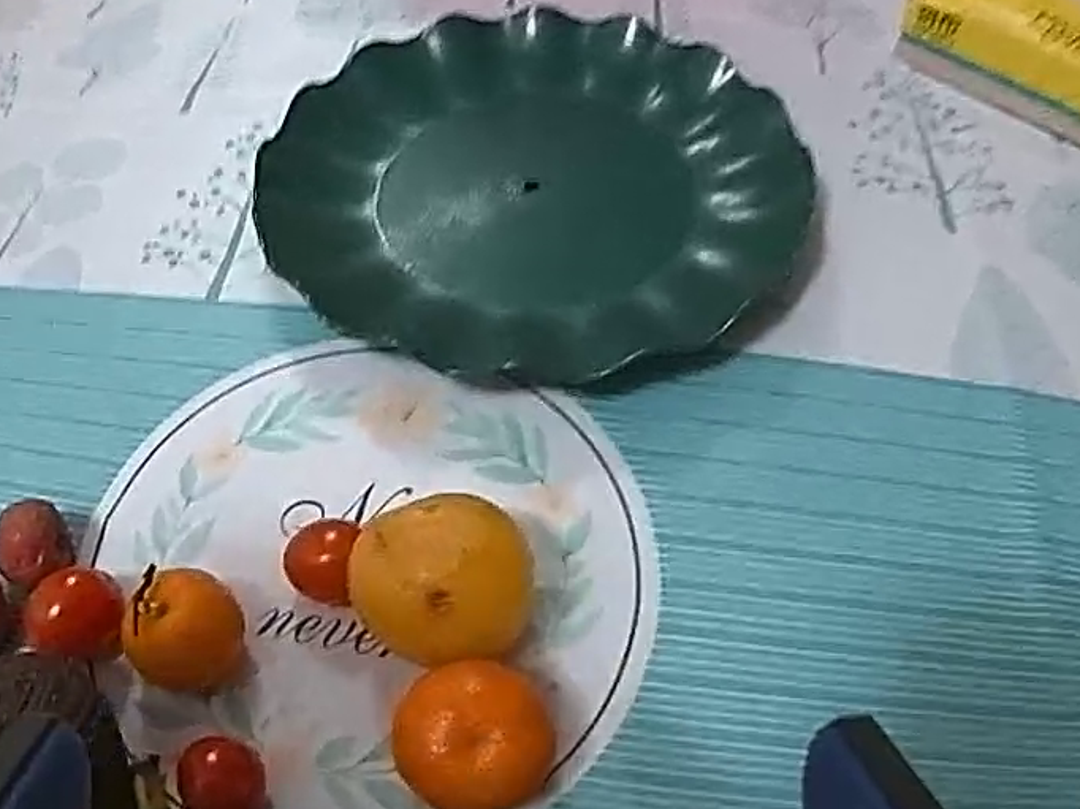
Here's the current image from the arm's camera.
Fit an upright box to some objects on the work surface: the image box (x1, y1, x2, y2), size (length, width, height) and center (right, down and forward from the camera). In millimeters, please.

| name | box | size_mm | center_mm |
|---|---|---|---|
| yellow orange fruit | [348, 492, 534, 667] | [49, 44, 46] | [-28, 57, 284] |
| yellow orange fruit | [120, 567, 245, 693] | [33, 32, 34] | [-107, 73, 280] |
| green scalloped plate | [253, 8, 817, 385] | [231, 219, 21] | [0, -99, 413] |

